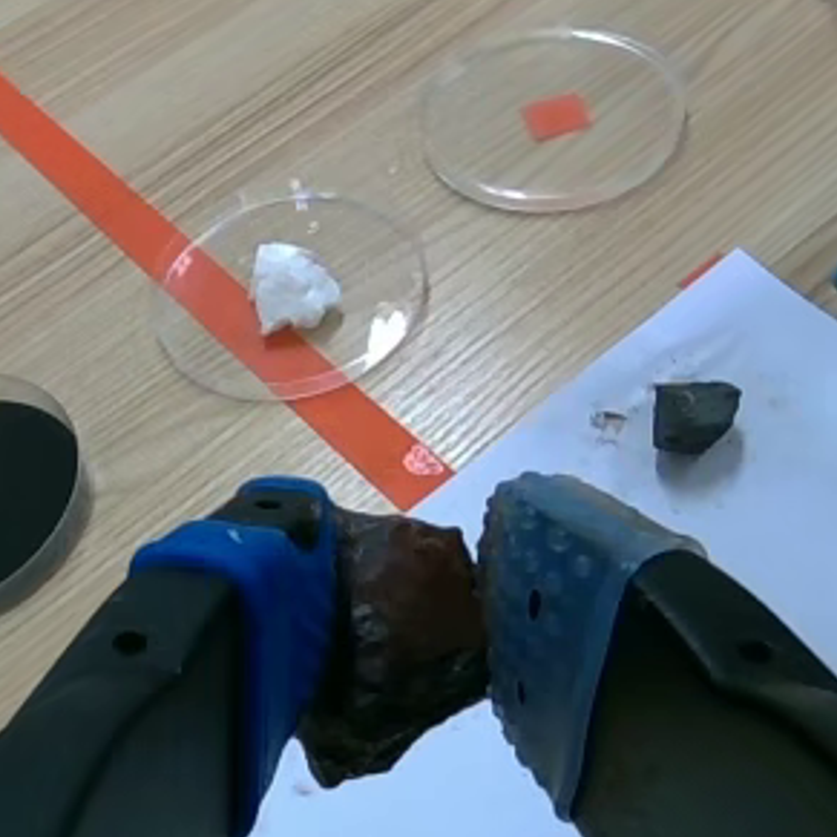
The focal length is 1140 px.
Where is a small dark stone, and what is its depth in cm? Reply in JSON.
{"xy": [694, 415], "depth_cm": 30.7}
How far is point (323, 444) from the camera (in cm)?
34.7
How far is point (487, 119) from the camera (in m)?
0.409
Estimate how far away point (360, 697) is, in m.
0.141
